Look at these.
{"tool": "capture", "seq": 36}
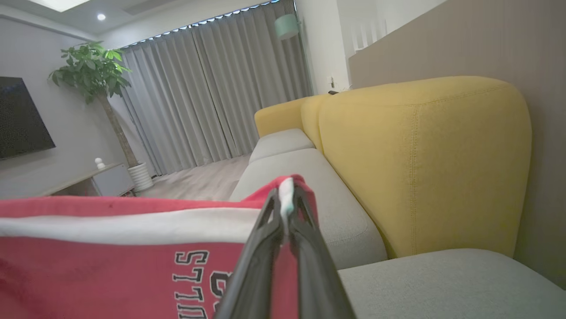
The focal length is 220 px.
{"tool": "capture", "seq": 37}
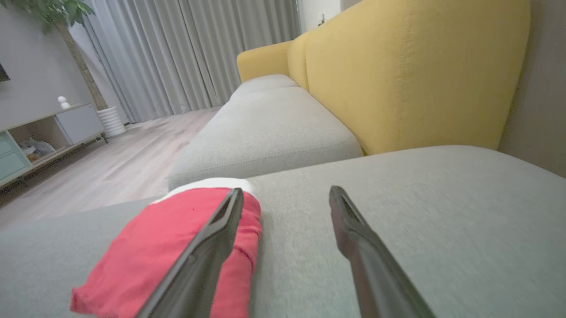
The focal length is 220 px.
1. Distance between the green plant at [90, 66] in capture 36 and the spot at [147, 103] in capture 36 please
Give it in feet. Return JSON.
{"result_ft": 3.1}
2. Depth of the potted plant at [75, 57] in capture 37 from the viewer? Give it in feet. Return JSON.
{"result_ft": 8.0}
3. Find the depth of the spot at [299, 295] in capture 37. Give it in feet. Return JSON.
{"result_ft": 0.6}
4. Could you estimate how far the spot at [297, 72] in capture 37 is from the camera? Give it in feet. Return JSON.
{"result_ft": 5.5}
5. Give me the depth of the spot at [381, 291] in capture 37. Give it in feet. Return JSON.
{"result_ft": 0.2}
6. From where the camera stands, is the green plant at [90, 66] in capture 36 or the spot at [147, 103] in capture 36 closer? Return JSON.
{"result": "green plant at [90, 66] in capture 36"}
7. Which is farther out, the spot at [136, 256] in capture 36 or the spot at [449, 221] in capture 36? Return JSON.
{"result": "spot at [449, 221] in capture 36"}
